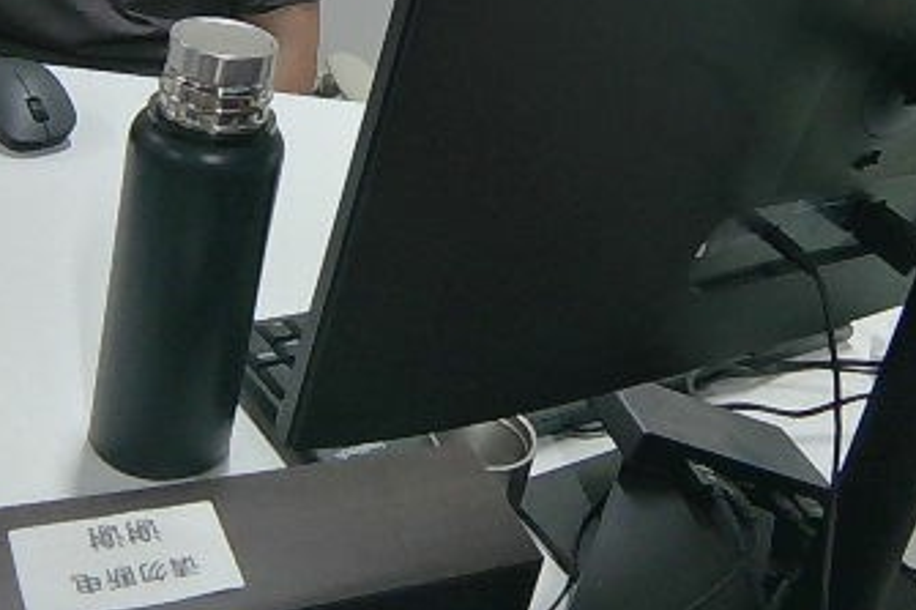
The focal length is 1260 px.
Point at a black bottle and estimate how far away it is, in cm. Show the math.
Location: (203, 143)
Opposite edges: (116, 235), (261, 262)
Span in the image = sqrt((261 - 116)**2 + (262 - 235)**2) = 147 px
Real span ~ 6.7 cm
Distance = focal length * real span / span in the image = 1260 * 6.7 / 147 = 57.4 cm
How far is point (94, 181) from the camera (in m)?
0.869
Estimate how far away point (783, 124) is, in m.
0.527
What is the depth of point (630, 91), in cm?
46.1
